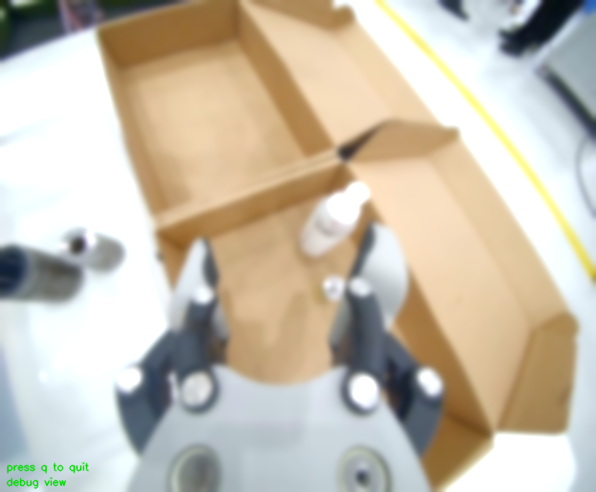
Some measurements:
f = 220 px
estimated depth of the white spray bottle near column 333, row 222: 183 mm
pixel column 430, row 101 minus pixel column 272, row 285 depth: 1004 mm
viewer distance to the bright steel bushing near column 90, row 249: 213 mm
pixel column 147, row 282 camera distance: 259 mm
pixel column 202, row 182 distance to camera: 296 mm
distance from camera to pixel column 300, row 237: 274 mm
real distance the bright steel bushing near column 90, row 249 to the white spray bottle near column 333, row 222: 237 mm
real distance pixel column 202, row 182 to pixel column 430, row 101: 1565 mm
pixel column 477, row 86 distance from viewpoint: 1426 mm
